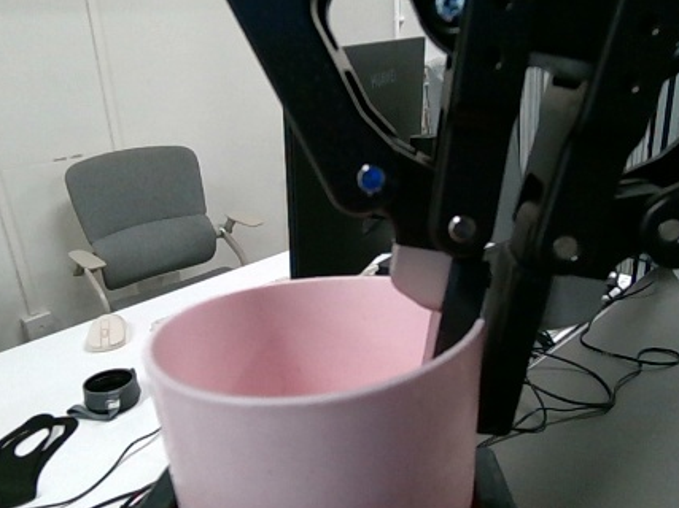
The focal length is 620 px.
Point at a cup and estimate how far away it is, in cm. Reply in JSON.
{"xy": [326, 472], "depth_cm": 9.5}
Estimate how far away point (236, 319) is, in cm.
14.2
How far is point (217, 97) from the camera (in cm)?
239.0
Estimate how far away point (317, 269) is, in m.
0.784
